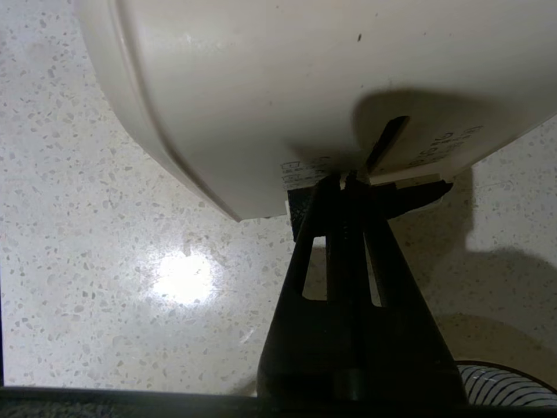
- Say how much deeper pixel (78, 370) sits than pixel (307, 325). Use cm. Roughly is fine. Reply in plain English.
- Just about 15 cm.
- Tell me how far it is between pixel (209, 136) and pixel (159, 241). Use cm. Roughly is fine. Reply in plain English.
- Straight line: 16 cm.
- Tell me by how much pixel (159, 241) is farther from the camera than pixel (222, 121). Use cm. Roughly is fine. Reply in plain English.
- Approximately 15 cm.
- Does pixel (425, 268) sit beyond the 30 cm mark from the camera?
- No.
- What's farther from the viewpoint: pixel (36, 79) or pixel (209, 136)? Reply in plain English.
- Pixel (36, 79), I'd say.
